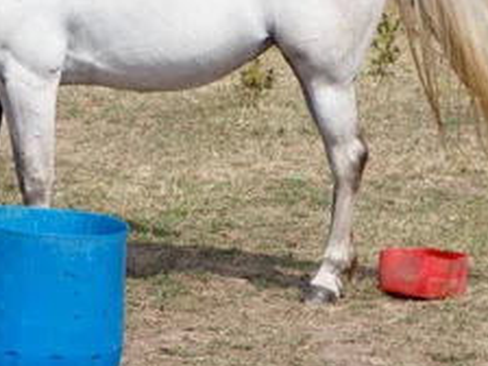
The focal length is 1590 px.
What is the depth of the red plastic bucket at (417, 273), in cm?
646.5
